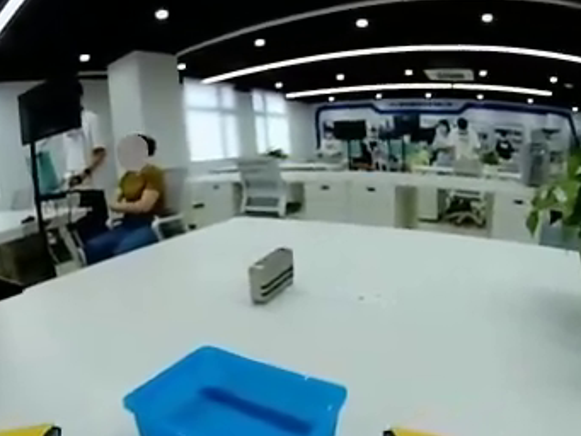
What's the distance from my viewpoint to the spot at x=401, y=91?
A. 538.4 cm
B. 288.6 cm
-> A
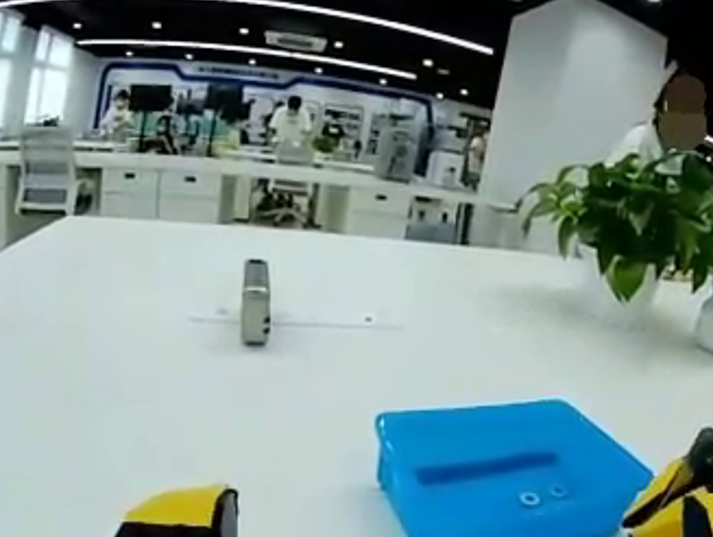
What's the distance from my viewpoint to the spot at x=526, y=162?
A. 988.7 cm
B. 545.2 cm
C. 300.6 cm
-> C
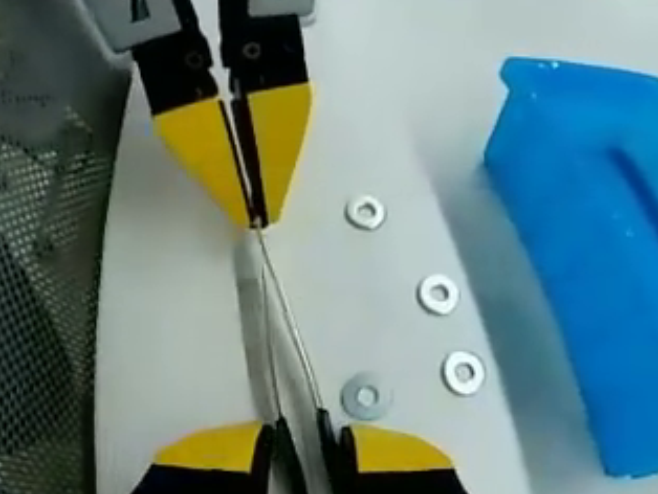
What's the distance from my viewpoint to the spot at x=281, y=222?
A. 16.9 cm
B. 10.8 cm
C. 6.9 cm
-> A
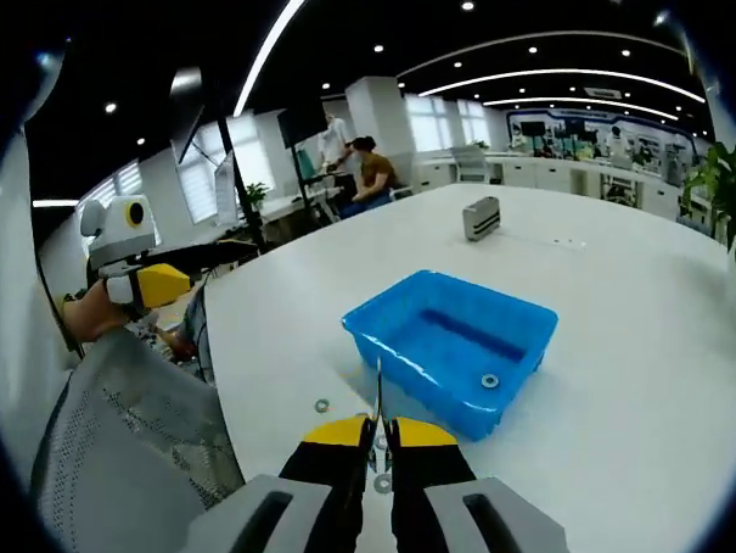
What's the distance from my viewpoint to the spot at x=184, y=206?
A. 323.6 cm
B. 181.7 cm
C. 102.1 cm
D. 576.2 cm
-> A
